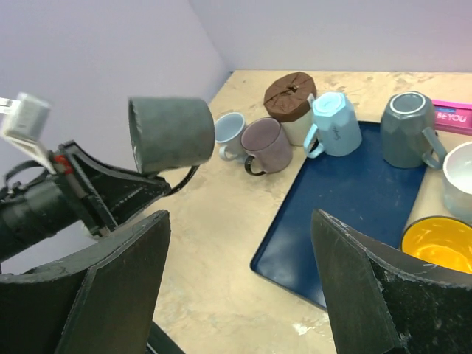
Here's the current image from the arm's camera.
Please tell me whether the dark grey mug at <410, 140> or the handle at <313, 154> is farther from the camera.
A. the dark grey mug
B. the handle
B.
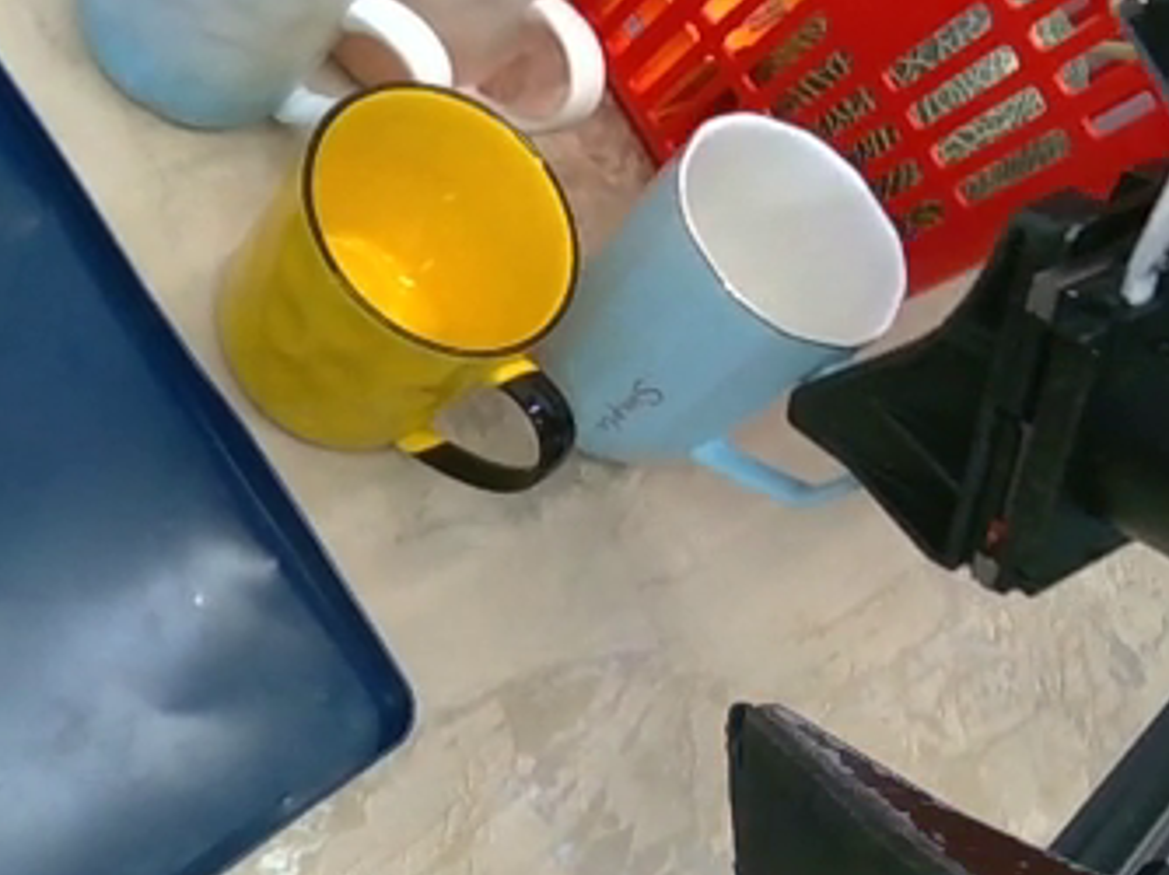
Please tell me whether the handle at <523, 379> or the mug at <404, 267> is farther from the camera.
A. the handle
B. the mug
B.
